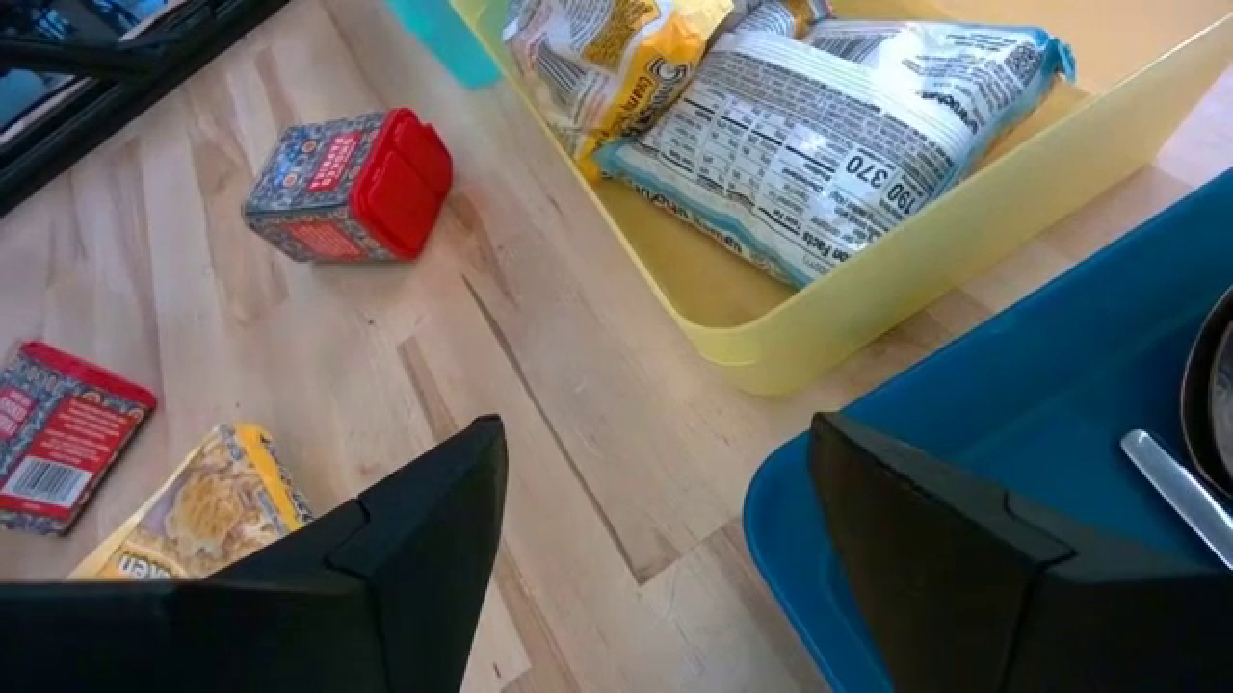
Image-space vertical direction of the small red spice box seen at 347,183 relative to the yellow tray seen at 906,289: up or down?
Answer: up
Is the small red spice box seen at 347,183 more than 2.1 in in width? (Y/N)
Answer: Y
Judging by the photo, is the small red spice box seen at 347,183 more to the left or more to the right than the yellow tray seen at 906,289?
Answer: left
With the small red spice box seen at 347,183 as the destination, does the yellow tray seen at 906,289 travel closer to the camera or farther from the camera?
Answer: farther
